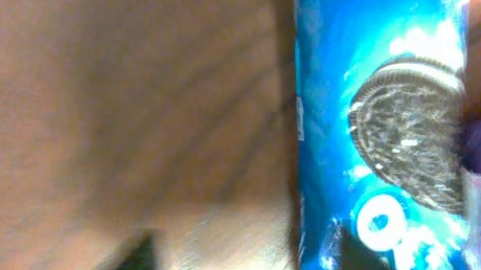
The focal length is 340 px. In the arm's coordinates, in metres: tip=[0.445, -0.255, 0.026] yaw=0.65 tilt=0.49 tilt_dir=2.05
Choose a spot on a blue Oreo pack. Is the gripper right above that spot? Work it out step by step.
Blue Oreo pack: pixel (382, 3)
Where the gripper would land: (230, 228)
Error right in the picture: about 0.047 m
Error up in the picture: about 0.077 m
Picture right, in the arm's axes = (cos(yaw), sin(yaw)) = (cos(0.65), sin(0.65)) = (0.796, 0.605)
Picture up, in the arm's axes = (-sin(yaw), cos(yaw)) = (-0.605, 0.796)
Move = error right * picture right + error up * picture up = 0.047 * (0.796, 0.605) + 0.077 * (-0.605, 0.796) = (-0.009, 0.090) m
Goal = tip + move = (0.445, -0.255) + (-0.009, 0.090) = (0.436, -0.165) m
Distance to move = sqrt((-0.009)^2 + 0.090^2) = 0.090 m
Lined up (within 0.02 m)? 0.090 >= 0.02, so no
